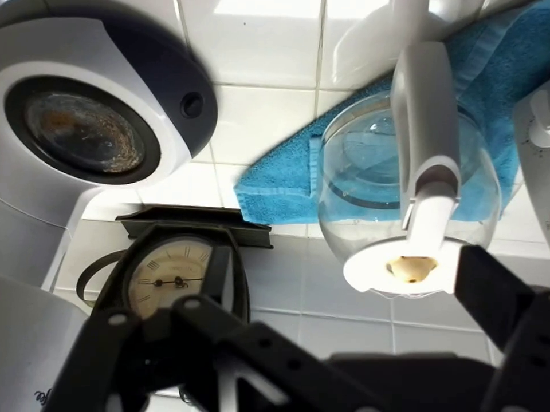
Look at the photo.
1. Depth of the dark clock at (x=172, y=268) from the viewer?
Depth: 20.7 inches.
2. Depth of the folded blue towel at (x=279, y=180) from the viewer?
Depth: 18.6 inches.
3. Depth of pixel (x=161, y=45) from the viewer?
Depth: 13.6 inches.
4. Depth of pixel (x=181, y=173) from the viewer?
Depth: 20.0 inches.
